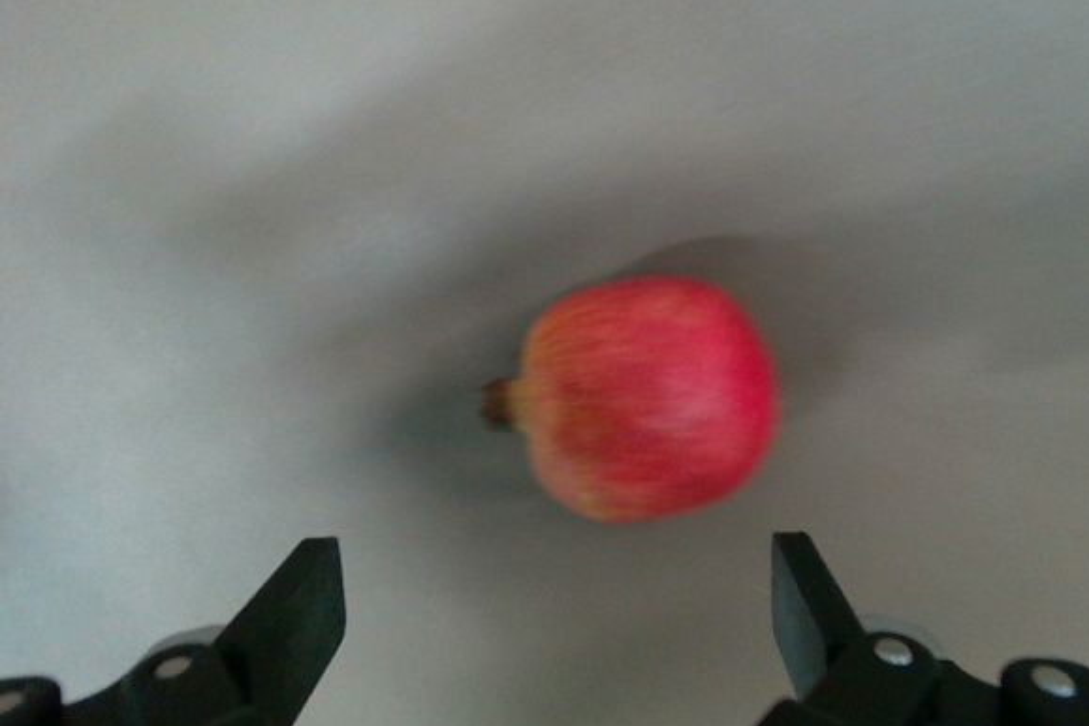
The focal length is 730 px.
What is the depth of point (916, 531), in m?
0.251
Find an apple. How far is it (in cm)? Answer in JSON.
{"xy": [649, 397], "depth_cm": 19.2}
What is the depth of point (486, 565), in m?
0.308
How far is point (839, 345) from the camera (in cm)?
24.0
